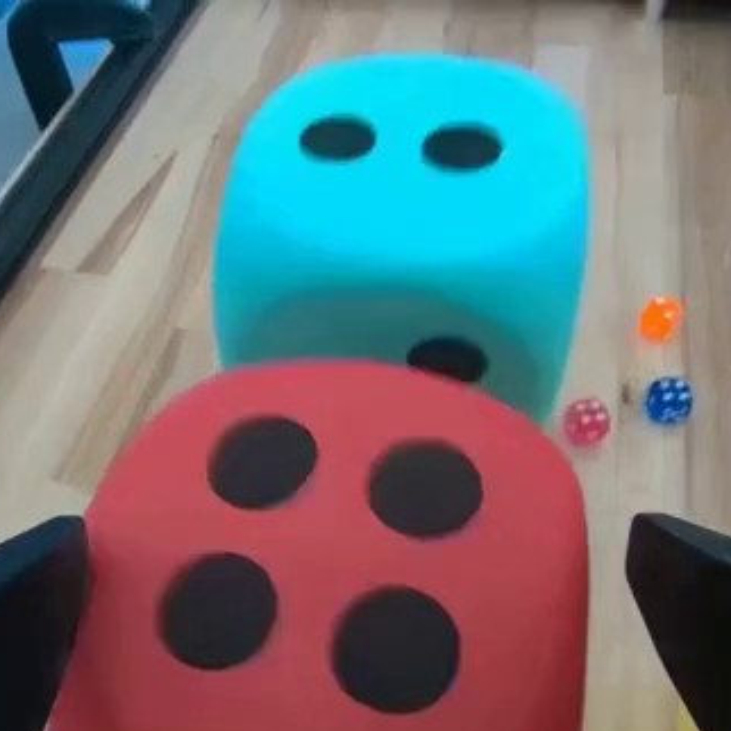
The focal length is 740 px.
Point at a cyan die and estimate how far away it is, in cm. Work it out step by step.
Position in the image: (405, 205)
Opposite edges: (227, 189), (585, 252)
Size in pixels = √((585 − 227)² + (252 − 189)²) = 364 px
Physical size ≈ 7.7 cm
Depth = focal length × physical size / size in pixels = 740 × 7.7 / 364 = 15.7 cm
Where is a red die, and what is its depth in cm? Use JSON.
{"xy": [325, 670], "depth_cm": 9.9}
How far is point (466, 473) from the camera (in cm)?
11.4
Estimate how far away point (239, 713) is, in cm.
9.8
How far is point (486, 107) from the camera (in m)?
0.166
